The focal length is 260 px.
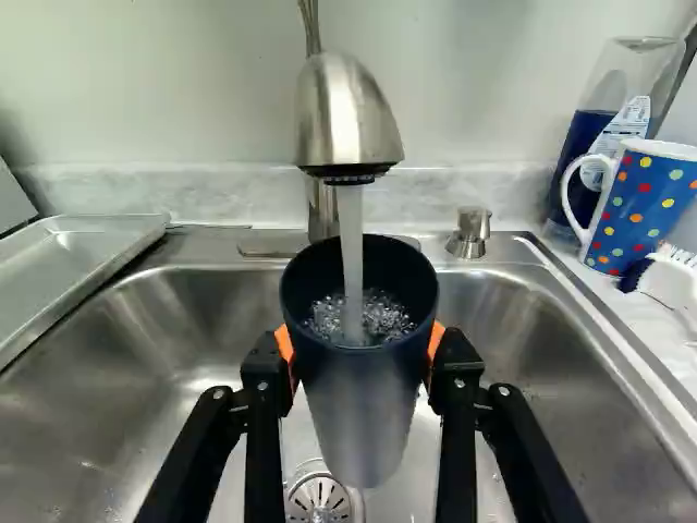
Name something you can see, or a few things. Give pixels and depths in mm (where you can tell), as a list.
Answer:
- mug (640,209): 264 mm
- cup (363,420): 114 mm
- tap (346,114)
- tray (82,256): 373 mm
- white handle (564,197): 321 mm
- sink (163,349): 371 mm

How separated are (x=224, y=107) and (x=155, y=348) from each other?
35.5cm

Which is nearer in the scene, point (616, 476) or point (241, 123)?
point (616, 476)

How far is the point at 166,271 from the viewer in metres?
0.34

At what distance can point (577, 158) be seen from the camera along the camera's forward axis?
295mm

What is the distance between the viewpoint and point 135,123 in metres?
0.39

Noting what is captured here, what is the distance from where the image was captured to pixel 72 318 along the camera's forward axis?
0.27 m

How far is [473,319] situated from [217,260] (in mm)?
361

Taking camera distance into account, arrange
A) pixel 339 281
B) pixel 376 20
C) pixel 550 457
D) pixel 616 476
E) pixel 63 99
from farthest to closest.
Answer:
pixel 63 99
pixel 376 20
pixel 616 476
pixel 339 281
pixel 550 457

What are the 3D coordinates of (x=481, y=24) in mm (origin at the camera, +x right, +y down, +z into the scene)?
(152, -303, 310)

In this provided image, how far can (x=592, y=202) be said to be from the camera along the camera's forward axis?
332 millimetres

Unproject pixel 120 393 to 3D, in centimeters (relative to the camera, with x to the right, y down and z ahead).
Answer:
(-29.6, 15.2, 32.0)

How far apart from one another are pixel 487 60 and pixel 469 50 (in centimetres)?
2.7

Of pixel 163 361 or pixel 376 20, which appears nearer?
pixel 376 20

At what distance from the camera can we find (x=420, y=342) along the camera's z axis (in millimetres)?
102

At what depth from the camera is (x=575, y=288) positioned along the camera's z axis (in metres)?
0.30

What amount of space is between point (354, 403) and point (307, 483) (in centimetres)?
32.3

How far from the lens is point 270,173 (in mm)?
402
